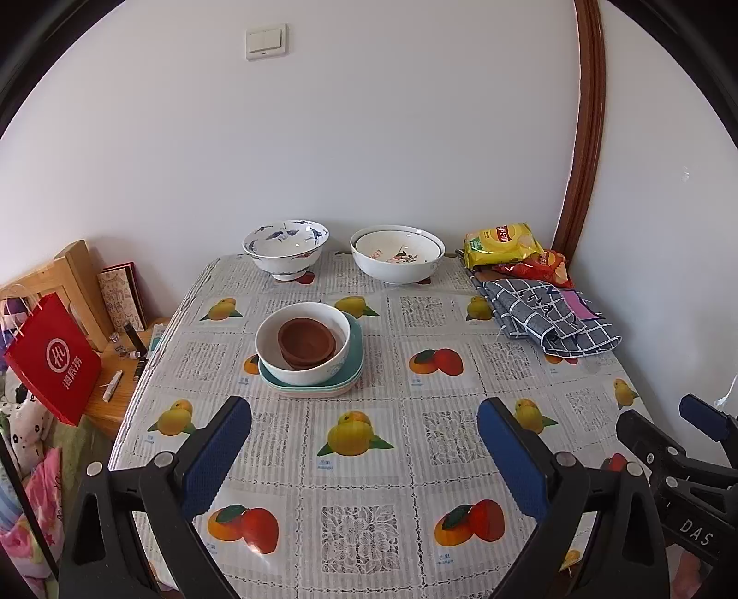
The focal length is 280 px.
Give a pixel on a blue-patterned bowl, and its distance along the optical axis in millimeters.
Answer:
(286, 246), 624 millimeters

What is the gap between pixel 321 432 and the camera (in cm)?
32.5

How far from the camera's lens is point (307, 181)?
1.912ft

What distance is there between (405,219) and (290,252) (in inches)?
11.26

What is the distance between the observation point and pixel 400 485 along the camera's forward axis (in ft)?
0.900

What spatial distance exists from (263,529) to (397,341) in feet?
1.091

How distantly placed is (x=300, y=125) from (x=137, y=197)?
0.483m

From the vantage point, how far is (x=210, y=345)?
1.392 feet

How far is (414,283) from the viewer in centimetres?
57.6

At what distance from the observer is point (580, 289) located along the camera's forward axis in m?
0.648

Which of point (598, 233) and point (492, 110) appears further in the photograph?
point (598, 233)

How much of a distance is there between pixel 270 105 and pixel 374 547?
769 mm

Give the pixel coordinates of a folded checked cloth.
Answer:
[549,318]

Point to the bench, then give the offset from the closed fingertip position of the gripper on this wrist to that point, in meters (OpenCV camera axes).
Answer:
(369, 460), offset (0.006, 0.126, 0.167)

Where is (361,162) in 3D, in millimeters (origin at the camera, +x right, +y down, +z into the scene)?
(-5, -355, 567)

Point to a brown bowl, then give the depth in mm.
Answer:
[307,342], 358 mm

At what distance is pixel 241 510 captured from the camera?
0.777ft

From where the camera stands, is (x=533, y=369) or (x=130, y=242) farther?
(x=130, y=242)

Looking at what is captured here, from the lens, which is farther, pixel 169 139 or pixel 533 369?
pixel 169 139

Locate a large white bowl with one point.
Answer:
[397, 258]

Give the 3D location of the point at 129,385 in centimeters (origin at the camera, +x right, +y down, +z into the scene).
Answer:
(-60.0, 16.5, 52.9)

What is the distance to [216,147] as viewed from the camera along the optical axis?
0.500m
